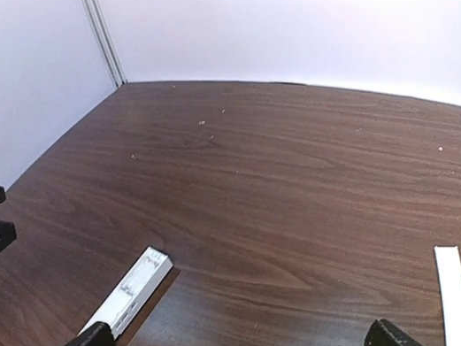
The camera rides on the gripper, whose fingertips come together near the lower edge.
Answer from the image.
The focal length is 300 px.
Q1. How far away along the pointing direction is the strip near column 449, row 265 from the gripper fingertips in cm? A rough figure will do.
A1. 14 cm

Q2. How far left or right should I steer the arm to line up with the strip near column 449, row 265 in cm? A rough figure will do.
A2. right: 23 cm

